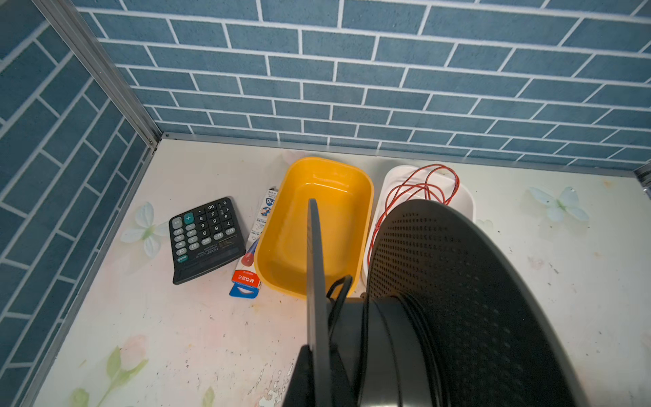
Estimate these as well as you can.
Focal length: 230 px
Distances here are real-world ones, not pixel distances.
Measured point to point, the point at column 190, row 392 and the point at column 574, row 147 are 34.4 in apart.
In the comparison between the point at column 46, row 260 and the point at column 574, row 147, the closer to the camera is the point at column 46, row 260.
Between the point at column 263, row 56 and the point at column 401, row 368, the distance is 18.6 in.
Between the point at column 263, row 56 and the point at column 401, row 368, the object deeper in the scene is the point at column 263, row 56.
By my estimate, the point at column 190, row 392 is 13.0 in from the camera.
